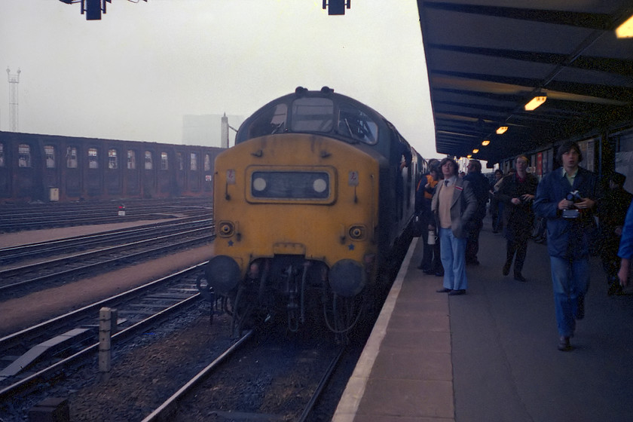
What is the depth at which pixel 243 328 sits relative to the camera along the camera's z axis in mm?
7449

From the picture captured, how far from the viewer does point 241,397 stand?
5.62 metres

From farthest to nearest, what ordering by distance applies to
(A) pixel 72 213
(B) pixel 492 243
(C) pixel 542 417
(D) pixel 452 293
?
(A) pixel 72 213 > (B) pixel 492 243 > (D) pixel 452 293 > (C) pixel 542 417

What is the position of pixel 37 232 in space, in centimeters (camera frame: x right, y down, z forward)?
(-1027, 79, 2039)

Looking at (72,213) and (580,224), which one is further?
(72,213)

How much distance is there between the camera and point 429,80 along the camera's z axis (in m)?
10.4

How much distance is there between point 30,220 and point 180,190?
22.8 metres

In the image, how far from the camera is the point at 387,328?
6.02 m

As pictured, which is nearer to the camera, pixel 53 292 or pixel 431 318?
pixel 431 318

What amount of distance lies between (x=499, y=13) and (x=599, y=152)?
545 cm

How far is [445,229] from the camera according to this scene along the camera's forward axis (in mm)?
7543

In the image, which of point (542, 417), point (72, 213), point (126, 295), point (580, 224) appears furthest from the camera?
point (72, 213)

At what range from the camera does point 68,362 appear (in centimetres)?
654

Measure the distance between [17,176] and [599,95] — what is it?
113ft

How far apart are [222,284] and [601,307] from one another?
461cm

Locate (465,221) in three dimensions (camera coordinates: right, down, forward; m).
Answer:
(1.95, 0.14, 7.27)

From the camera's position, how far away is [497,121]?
14.0m

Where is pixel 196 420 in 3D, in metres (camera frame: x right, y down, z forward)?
(-1.11, 1.94, 5.14)

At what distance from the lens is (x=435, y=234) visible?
9039 millimetres

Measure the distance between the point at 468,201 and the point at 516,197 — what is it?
1191 millimetres

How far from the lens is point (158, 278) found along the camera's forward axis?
11.9 metres

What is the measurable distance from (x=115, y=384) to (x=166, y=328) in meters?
2.17

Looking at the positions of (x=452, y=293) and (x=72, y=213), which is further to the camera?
(x=72, y=213)
